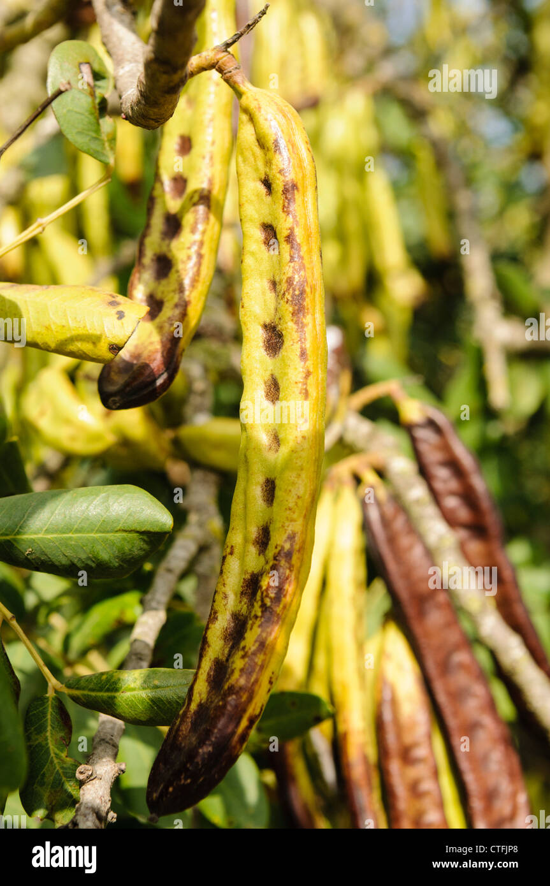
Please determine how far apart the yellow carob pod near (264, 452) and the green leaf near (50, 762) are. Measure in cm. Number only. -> 8.8
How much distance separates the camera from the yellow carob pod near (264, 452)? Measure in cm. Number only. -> 23.8
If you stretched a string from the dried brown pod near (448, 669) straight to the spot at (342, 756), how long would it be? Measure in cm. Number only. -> 4.8
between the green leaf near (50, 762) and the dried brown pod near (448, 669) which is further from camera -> dried brown pod
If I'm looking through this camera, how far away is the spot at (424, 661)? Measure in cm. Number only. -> 35.3
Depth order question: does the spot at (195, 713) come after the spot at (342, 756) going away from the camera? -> No
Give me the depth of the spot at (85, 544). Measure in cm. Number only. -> 23.4
